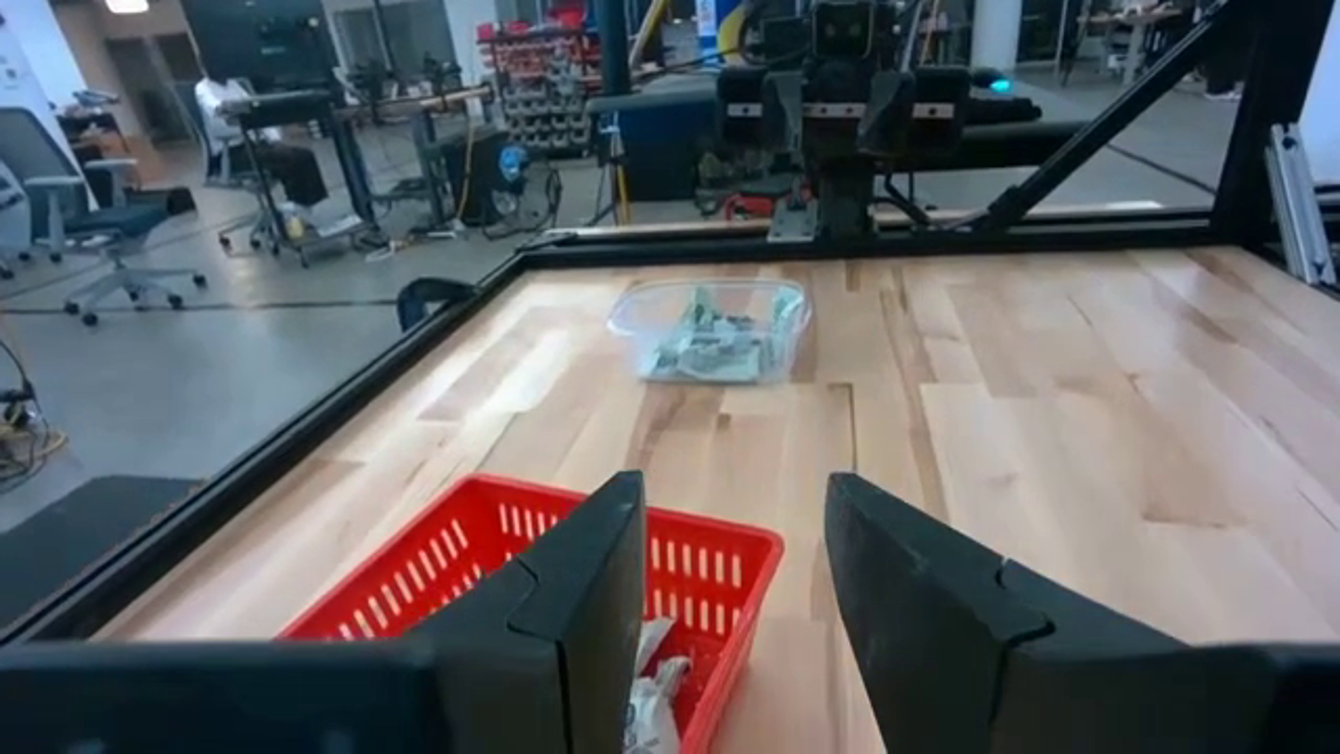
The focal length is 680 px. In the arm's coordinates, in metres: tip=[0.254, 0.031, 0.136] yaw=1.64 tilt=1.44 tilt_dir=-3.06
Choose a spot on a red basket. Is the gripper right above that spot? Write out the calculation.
Red basket: pixel (715, 558)
Spot straight below the gripper: below the picture
Gap right in the picture ≈ -0.008 m
Gap up in the picture ≈ 0.120 m
Picture right, in the arm's axes = (cos(yaw), sin(yaw)) = (cos(1.64), sin(1.64)) = (-0.069, 0.998)
Picture up, in the arm's axes = (-sin(yaw), cos(yaw)) = (-0.998, -0.069)
Move = gap right × picture right + gap up × picture up = -0.008 × (-0.069, 0.998) + 0.120 × (-0.998, -0.069) = (-0.119, -0.016) m
Goal = tip + move = (0.254, 0.031) + (-0.119, -0.016) = (0.135, 0.015) m
Distance to move = √((-0.119)² + (-0.016)²) = 0.120 m
Lined up (within 0.02 m)? 0.120 ≥ 0.02, so no
